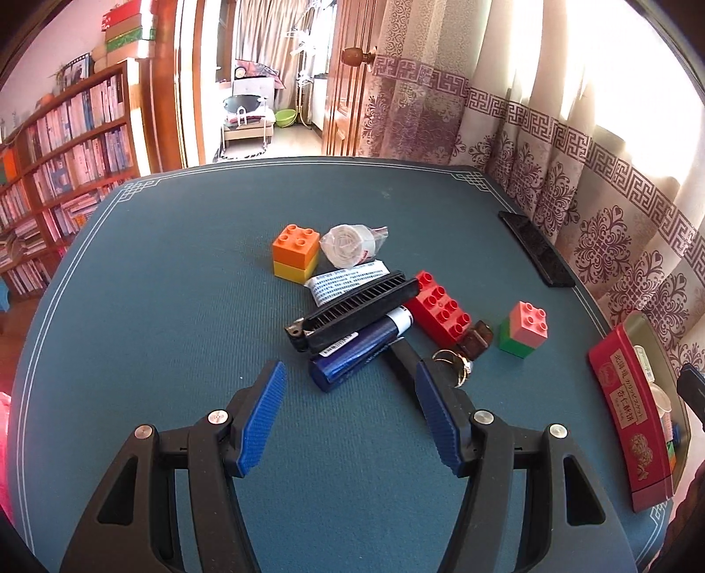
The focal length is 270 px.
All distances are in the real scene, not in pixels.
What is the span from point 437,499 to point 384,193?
377 millimetres

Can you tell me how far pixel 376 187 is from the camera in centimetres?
39.0

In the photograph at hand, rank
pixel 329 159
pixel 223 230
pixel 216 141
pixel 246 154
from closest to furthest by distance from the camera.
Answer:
pixel 223 230 → pixel 329 159 → pixel 216 141 → pixel 246 154

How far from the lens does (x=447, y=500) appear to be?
136mm

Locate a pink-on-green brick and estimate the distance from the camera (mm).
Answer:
(524, 329), 197 mm

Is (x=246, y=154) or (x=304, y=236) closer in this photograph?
(x=304, y=236)

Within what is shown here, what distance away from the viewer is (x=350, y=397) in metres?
0.183

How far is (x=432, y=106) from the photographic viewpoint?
43.0cm

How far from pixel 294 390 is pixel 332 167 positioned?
36.9 cm

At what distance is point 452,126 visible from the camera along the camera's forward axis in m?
0.467

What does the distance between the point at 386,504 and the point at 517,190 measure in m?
0.548

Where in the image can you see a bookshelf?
[57, 167]

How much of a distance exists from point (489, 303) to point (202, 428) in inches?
10.94

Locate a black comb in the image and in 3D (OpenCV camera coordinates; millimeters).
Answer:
[352, 314], at (3, 13, 181)

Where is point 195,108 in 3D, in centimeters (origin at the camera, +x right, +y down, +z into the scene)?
(-118.5, -145.0, 148.0)

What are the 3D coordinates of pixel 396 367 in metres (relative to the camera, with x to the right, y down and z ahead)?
(0.035, 0.053, 0.192)

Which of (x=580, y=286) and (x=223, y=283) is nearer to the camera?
(x=223, y=283)

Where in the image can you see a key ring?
(456, 361)

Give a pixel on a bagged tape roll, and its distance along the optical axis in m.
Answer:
(350, 245), 0.230 m

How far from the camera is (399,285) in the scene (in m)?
0.198

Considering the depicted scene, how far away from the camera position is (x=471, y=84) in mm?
386

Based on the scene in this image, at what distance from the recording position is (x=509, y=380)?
0.203 m

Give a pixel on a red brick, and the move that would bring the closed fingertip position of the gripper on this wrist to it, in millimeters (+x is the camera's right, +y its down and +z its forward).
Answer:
(437, 307), offset (74, -24, 85)
